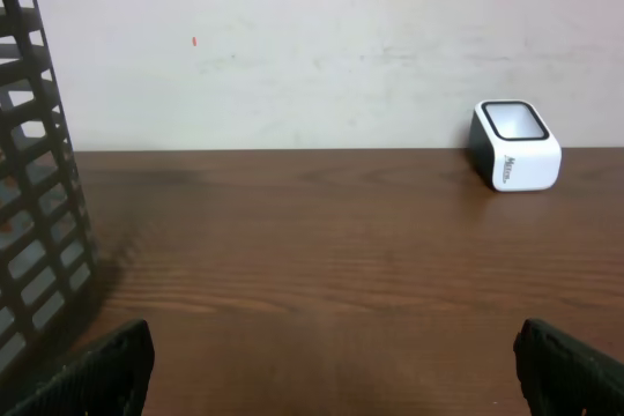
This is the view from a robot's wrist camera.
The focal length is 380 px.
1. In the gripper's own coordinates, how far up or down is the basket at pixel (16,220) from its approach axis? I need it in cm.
3.3 down
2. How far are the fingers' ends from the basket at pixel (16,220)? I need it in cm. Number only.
22.9
